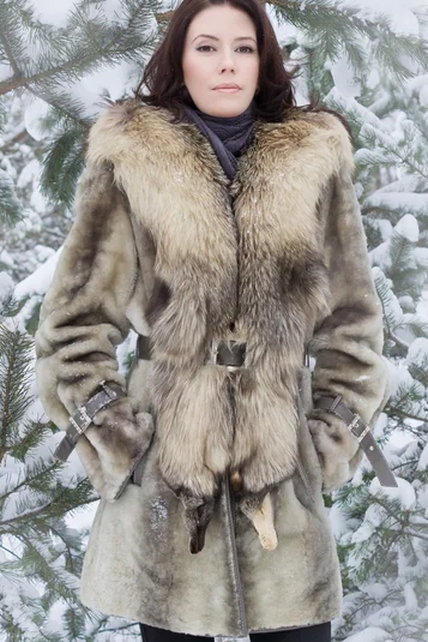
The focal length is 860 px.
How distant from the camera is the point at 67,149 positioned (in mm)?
2757

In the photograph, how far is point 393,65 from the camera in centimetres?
253

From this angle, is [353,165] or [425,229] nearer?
[353,165]

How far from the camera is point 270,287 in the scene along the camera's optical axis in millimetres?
1902

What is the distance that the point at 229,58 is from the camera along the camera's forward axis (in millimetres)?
2075

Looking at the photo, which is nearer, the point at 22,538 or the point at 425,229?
the point at 22,538

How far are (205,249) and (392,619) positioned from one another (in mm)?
2168

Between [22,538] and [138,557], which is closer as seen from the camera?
[138,557]

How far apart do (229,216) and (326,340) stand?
400 mm

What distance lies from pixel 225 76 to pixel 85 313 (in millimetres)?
663

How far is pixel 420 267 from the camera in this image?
3.30m

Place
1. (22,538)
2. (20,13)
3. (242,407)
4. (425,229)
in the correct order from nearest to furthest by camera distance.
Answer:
(242,407) → (20,13) → (22,538) → (425,229)

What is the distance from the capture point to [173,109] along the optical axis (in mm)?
2130

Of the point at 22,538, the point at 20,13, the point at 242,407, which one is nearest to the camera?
the point at 242,407

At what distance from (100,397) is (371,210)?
1.90 m

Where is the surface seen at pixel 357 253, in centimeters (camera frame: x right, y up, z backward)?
(35, 16, -210)

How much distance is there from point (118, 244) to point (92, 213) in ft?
0.31

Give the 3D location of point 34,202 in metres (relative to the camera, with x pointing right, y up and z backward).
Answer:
(-1.39, 0.92, -6.64)

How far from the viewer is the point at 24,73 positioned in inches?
93.9

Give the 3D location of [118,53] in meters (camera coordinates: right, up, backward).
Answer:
(-0.27, 0.75, -2.40)

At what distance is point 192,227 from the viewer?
1911 millimetres

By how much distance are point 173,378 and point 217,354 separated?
0.11 metres

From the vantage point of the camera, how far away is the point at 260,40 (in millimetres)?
2179
